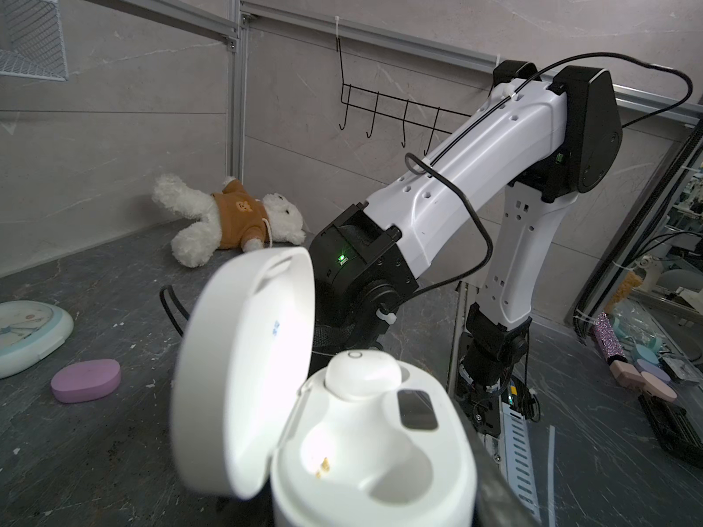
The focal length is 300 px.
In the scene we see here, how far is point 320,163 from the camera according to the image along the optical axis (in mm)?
818

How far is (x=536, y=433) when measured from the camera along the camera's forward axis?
0.45 m

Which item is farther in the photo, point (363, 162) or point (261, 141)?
point (261, 141)

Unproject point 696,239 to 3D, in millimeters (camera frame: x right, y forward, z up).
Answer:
(698, 535, 45)

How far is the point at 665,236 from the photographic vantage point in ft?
1.78

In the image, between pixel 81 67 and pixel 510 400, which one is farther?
pixel 81 67

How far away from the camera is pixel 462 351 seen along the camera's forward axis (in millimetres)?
555

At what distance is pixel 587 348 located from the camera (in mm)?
646

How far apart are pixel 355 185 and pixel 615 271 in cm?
64.5

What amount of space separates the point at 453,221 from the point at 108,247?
26.75 inches

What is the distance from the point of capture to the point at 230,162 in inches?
35.48

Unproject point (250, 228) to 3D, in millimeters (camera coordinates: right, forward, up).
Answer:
(-222, 678, 76)

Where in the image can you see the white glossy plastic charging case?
[366,438]

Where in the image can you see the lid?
(247,365)

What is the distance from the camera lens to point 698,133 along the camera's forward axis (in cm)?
46.4

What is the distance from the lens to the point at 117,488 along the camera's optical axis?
1.050ft

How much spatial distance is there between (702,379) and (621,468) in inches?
16.15

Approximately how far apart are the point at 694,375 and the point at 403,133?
831 millimetres

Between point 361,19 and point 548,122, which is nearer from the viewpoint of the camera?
point 548,122
